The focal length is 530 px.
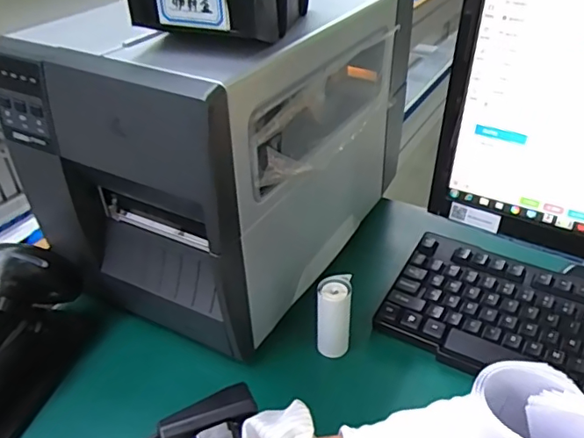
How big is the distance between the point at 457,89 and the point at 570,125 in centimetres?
11.1

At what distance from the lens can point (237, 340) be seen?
0.514 metres

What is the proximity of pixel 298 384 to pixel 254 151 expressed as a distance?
0.875 ft

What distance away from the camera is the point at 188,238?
0.523 metres

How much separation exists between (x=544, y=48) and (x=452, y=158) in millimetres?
136

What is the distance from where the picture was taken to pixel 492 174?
1.751 feet

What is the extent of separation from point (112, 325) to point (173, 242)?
0.187 m

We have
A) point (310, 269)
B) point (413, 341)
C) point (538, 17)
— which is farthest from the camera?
point (310, 269)

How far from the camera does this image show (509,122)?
503mm

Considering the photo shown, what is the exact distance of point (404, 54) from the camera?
69.2 cm

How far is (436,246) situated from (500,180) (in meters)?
0.116

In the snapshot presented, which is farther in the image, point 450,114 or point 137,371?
point 137,371

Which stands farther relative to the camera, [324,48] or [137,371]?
[137,371]

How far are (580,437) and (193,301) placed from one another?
1.129ft

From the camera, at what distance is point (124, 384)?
0.628 meters

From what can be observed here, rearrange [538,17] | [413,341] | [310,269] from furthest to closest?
[310,269] > [413,341] > [538,17]

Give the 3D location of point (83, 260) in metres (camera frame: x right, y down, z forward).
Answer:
(-0.233, 0.047, 0.612)

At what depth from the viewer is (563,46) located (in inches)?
17.73

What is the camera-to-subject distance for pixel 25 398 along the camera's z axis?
1.818 ft

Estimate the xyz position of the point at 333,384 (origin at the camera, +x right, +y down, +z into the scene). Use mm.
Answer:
(43, 172, 545)

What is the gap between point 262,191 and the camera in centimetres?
44.9

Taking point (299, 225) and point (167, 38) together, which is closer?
point (167, 38)

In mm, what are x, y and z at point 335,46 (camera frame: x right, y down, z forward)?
(39, -156, 488)
